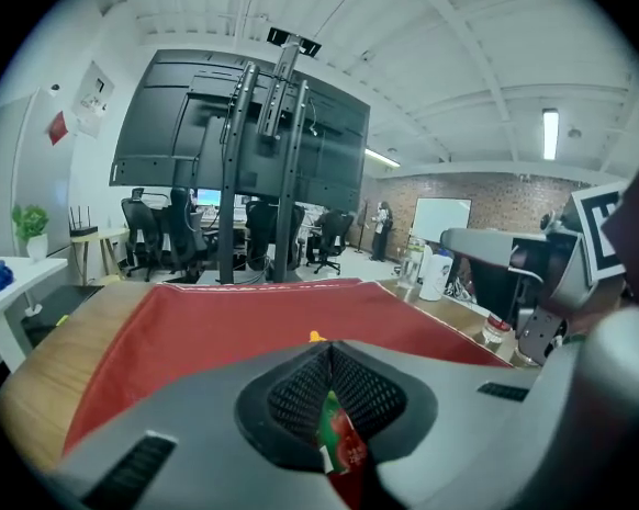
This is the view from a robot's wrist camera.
Say the depth of the spot at pixel column 390, row 252.
Answer:
From the look of it, the spot at pixel column 390, row 252 is 474.8 cm from the camera.
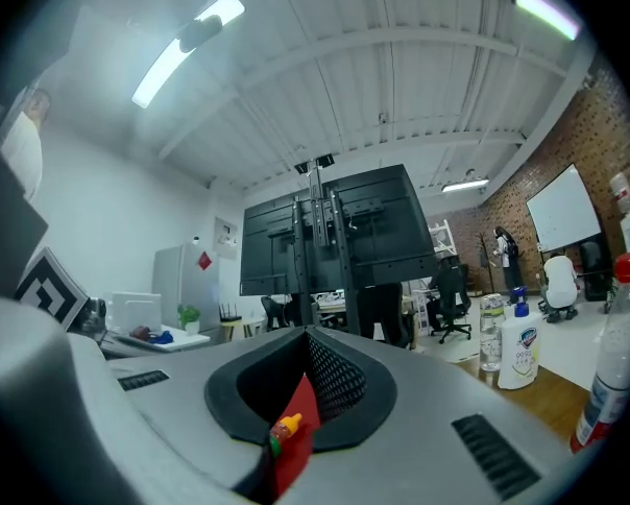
Say the depth of the spot at pixel column 268, row 181.
Answer:
From the look of it, the spot at pixel column 268, row 181 is 273.5 cm from the camera.
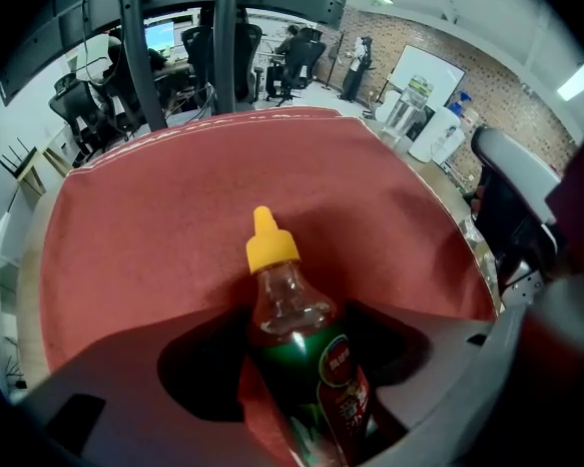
Say the depth of the spot at pixel column 325, row 280.
Answer:
From the look of it, the spot at pixel column 325, row 280 is 13.0 cm from the camera.
